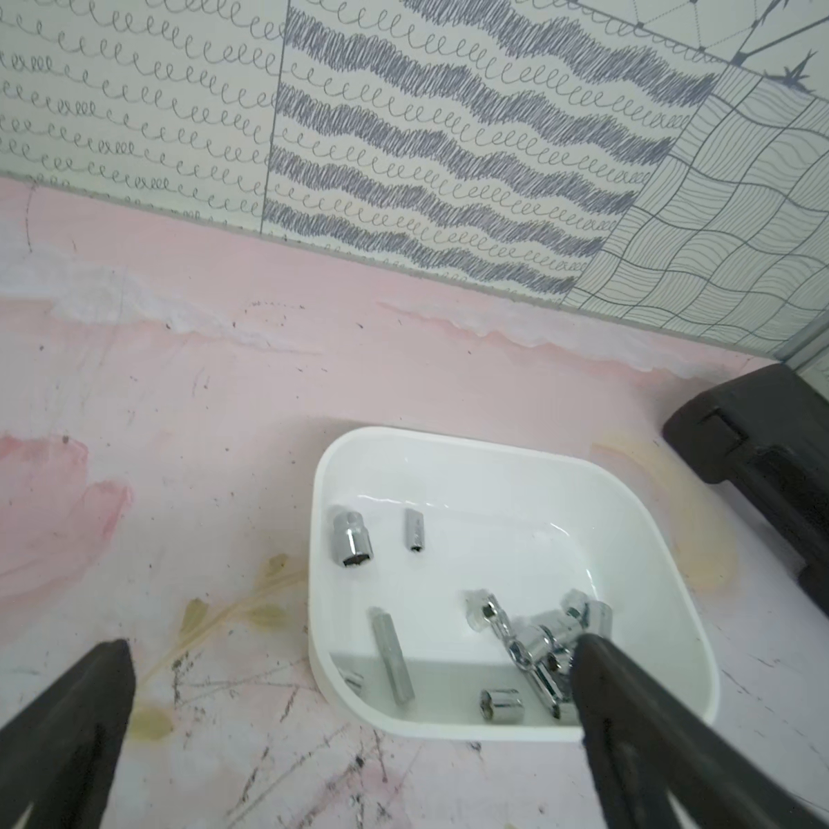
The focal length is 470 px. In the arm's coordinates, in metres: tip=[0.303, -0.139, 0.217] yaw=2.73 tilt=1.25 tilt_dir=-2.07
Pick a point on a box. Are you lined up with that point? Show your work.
Box: pixel (321, 501)
Where the gripper would land, going straight down: (256, 795)
Error right in the picture ≈ 0.015 m
Error up in the picture ≈ 0.119 m
Picture right, in the arm's axes = (cos(yaw), sin(yaw)) = (cos(2.73), sin(2.73)) = (-0.916, 0.400)
Picture up, in the arm's axes = (-sin(yaw), cos(yaw)) = (-0.400, -0.916)
Move = error right × picture right + error up × picture up = 0.015 × (-0.916, 0.400) + 0.119 × (-0.400, -0.916) = (-0.061, -0.103) m
New position = tip + move = (0.303, -0.139) + (-0.061, -0.103) = (0.242, -0.242) m
Length of the move = √((-0.061)² + (-0.103)²) = 0.120 m
Lined up (within 0.02 m)? 0.120 ≥ 0.02, so no
